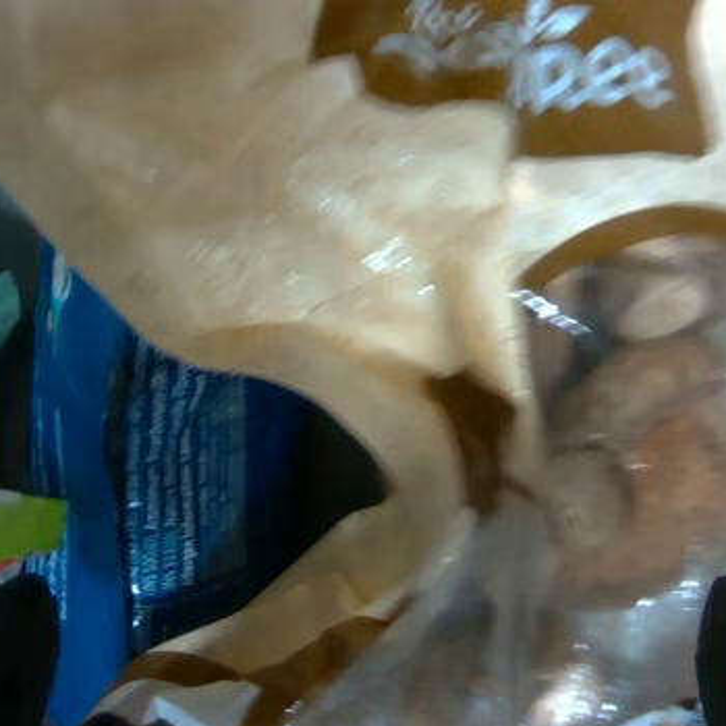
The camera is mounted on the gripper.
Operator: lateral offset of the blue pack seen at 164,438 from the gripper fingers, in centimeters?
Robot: left 3 cm
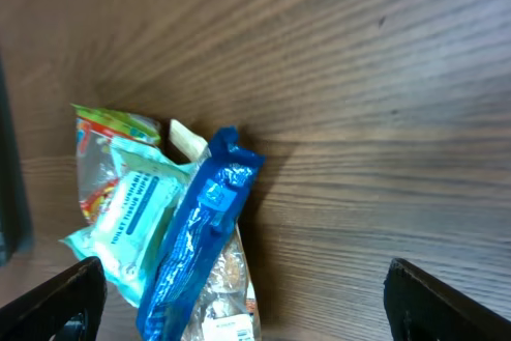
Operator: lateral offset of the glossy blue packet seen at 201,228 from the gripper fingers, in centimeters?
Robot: left 3 cm
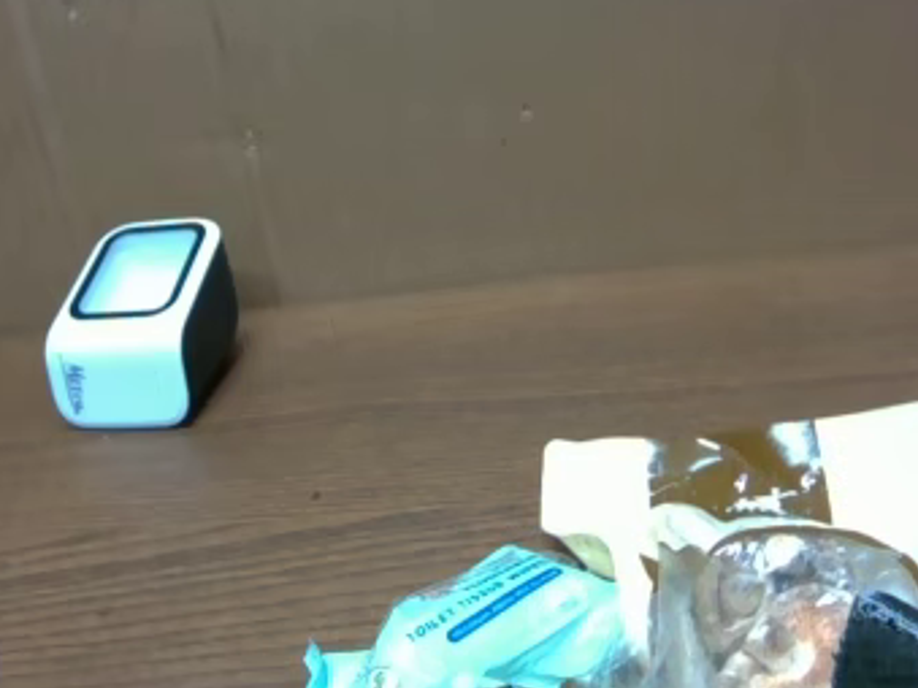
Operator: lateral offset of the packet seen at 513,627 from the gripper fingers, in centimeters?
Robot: right 3 cm
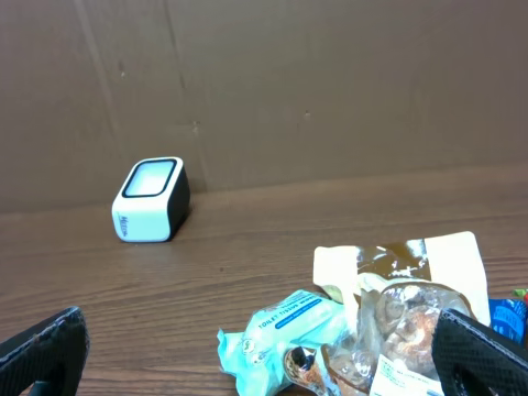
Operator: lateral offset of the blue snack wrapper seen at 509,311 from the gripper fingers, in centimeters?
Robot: right 19 cm
